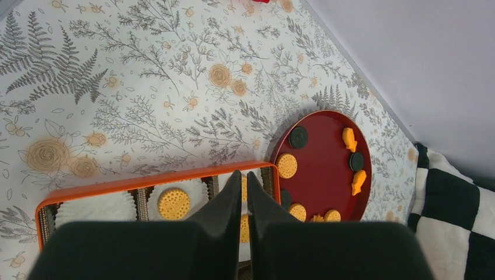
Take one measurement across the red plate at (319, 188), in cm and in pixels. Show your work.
Physical size: about 22.9 cm
Edges: (321, 111), (321, 215)
Apparent size = 215 - 111 = 104 px
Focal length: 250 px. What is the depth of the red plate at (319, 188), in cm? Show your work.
Distance = focal length * physical size / apparent size = 250 * 22.9 / 104 = 55.0 cm
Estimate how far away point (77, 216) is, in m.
0.321
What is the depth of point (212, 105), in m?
0.418
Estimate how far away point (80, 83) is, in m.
0.324
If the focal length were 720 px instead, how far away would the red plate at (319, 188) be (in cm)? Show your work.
Distance = focal length * physical size / apparent size = 720 * 22.9 / 104 = 158.5 cm
